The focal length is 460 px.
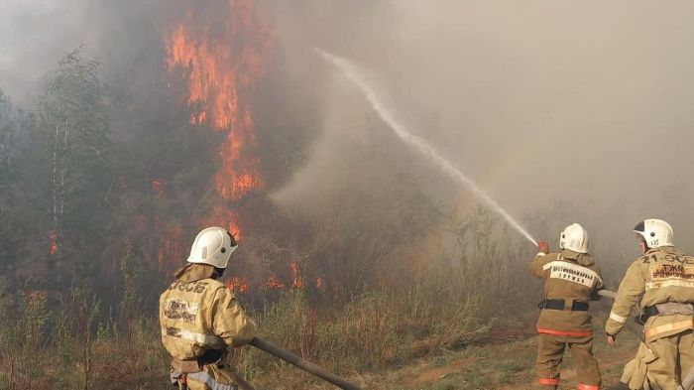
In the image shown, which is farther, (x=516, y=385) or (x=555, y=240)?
(x=555, y=240)

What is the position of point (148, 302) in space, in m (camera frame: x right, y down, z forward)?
(-5.45, 2.94, 12.64)

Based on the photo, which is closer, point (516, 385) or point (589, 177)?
point (516, 385)

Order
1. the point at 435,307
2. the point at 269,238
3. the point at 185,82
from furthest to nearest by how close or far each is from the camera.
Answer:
the point at 185,82 > the point at 269,238 > the point at 435,307

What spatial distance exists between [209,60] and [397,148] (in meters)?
9.76

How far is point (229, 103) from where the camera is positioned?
20.6 metres

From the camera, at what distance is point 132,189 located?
50.9 feet

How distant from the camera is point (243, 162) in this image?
18.1 metres

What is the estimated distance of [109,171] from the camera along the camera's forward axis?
48.3 feet

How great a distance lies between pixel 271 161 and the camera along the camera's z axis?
18594 millimetres

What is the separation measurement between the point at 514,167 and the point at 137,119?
774 inches

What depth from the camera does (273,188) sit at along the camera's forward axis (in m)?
17.4

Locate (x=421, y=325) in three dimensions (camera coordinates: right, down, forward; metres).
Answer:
(1.54, 2.70, 9.50)

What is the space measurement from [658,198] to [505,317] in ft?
68.0

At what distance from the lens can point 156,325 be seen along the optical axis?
363 inches

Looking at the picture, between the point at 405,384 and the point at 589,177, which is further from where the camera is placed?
the point at 589,177

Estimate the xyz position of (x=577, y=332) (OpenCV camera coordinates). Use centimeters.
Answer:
(282, 169, 565)

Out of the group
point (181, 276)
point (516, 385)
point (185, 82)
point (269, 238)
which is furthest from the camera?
point (185, 82)

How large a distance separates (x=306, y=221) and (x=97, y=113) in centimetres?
786

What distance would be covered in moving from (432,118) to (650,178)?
49.0 feet

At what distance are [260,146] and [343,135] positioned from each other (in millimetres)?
4105

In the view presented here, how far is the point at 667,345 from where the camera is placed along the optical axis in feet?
15.5

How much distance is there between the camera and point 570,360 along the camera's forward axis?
8.25 m
